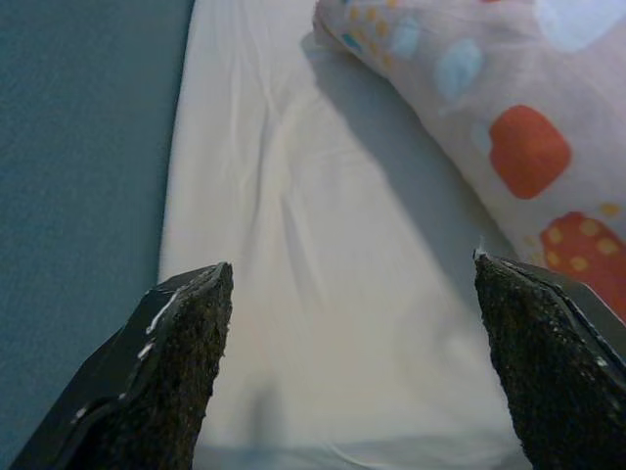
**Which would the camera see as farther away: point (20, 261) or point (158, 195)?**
Point (158, 195) is farther.

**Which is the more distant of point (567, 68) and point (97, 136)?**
That's point (97, 136).

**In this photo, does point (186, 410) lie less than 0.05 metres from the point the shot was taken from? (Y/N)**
N.

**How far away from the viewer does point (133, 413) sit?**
About 0.059 metres from the camera.

